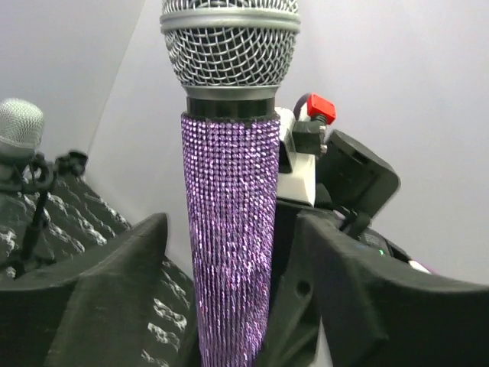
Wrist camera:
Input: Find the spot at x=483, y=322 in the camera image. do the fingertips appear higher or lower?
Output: higher
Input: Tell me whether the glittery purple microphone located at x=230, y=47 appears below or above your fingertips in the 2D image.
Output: above
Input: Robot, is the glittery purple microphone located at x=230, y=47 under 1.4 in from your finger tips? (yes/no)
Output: no
